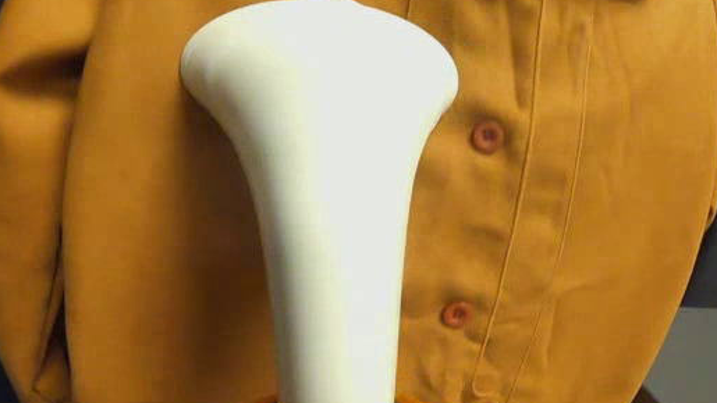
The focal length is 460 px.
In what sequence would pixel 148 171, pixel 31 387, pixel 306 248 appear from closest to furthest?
pixel 306 248, pixel 148 171, pixel 31 387

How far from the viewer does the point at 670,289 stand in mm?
221

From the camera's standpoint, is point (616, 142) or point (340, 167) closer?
point (340, 167)

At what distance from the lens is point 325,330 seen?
0.345 ft

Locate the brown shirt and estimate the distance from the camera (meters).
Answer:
[581,150], 0.195 meters

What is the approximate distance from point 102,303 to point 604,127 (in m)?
0.25

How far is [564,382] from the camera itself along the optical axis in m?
0.22

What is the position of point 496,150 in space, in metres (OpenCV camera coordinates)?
(0.059, -0.025, 0.187)

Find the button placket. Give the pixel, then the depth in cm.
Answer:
(487, 136), 18.6 cm

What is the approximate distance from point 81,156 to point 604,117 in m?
0.24

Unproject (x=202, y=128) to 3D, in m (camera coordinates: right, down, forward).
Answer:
(-0.059, -0.032, 0.165)

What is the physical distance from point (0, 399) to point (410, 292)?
100.8 centimetres

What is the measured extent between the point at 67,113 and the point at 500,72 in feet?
0.63

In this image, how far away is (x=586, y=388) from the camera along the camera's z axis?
0.23 m

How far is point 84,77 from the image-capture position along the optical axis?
0.17 meters

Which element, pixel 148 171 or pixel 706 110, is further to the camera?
pixel 706 110

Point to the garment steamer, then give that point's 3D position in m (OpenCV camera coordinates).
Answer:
(330, 246), at (-0.007, 0.012, 0.107)

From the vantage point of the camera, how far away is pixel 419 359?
201 mm

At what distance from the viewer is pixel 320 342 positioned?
10.5cm

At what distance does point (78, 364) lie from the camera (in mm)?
177
